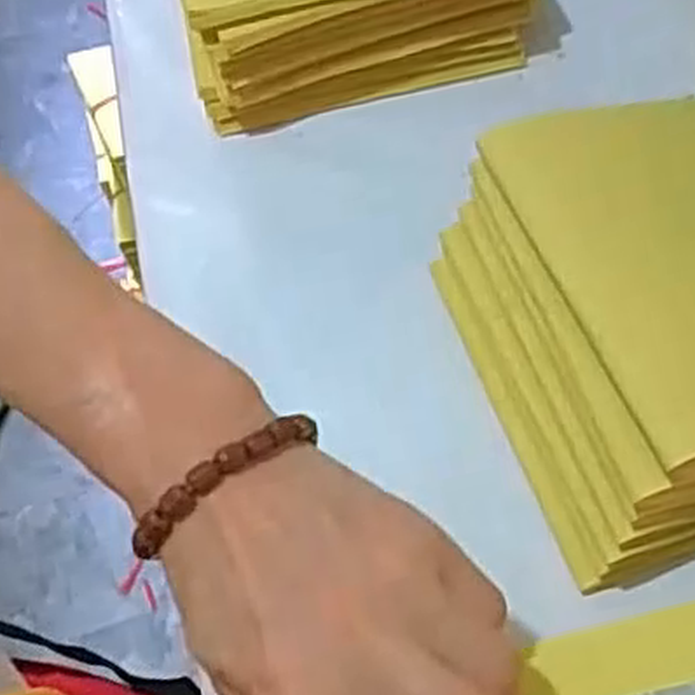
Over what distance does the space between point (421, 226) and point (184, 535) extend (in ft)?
0.926

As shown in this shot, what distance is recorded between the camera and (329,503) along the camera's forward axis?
29.9 cm

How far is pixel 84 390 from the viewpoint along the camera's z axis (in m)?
0.302

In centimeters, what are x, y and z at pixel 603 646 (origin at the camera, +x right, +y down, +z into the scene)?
(8.2, 9.6, 33.6)

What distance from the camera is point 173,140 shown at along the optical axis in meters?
0.535

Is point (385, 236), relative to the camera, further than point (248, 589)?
Yes

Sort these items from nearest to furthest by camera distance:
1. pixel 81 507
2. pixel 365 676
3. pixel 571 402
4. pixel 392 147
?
pixel 365 676 < pixel 571 402 < pixel 392 147 < pixel 81 507

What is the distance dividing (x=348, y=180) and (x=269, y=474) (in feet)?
0.869

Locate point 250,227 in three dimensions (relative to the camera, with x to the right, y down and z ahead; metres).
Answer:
(-0.050, -0.062, 0.553)

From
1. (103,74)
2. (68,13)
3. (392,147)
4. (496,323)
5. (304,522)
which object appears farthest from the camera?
(68,13)

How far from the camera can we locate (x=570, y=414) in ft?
1.337

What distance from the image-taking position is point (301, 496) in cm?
30.0

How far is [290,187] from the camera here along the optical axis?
0.542 meters

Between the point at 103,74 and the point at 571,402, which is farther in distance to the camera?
the point at 103,74

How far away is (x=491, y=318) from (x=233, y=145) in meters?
0.175

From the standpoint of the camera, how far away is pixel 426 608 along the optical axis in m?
0.276

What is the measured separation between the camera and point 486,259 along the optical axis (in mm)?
439

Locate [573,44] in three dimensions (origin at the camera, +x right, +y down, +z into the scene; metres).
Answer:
(0.153, -0.205, 0.703)

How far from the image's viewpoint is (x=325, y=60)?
1.667 ft

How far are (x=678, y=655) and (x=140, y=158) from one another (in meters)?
0.347

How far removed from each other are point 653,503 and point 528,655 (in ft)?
0.234

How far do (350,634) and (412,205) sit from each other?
0.310m

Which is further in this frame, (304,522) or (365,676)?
(304,522)
